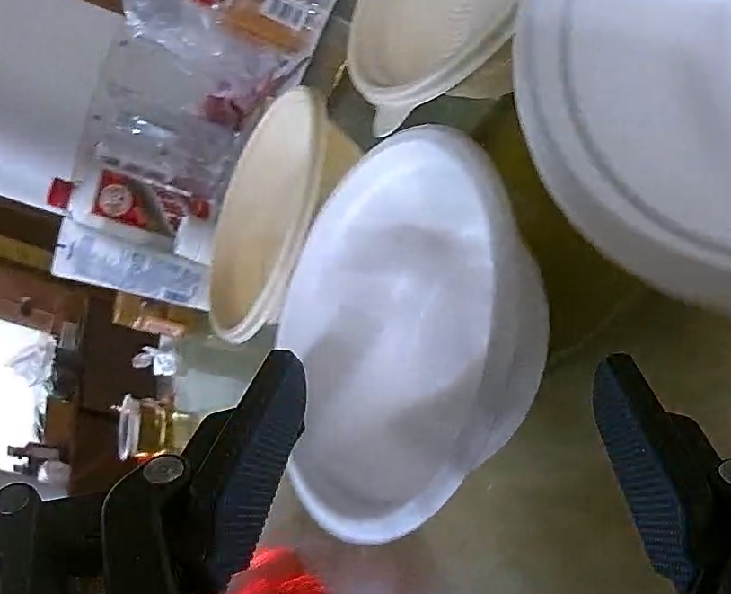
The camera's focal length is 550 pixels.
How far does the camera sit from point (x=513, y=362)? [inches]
5.1 inches
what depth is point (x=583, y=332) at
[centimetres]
18.6 centimetres
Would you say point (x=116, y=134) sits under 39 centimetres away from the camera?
no
